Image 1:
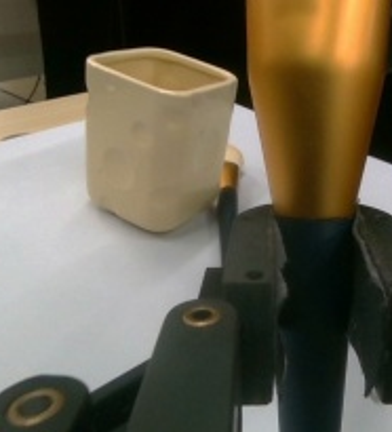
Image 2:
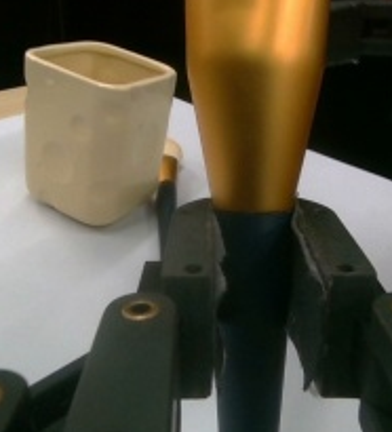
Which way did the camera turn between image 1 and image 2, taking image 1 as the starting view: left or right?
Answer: right
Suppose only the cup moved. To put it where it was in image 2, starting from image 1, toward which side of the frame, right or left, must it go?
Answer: left
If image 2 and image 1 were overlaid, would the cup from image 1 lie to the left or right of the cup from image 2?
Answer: right
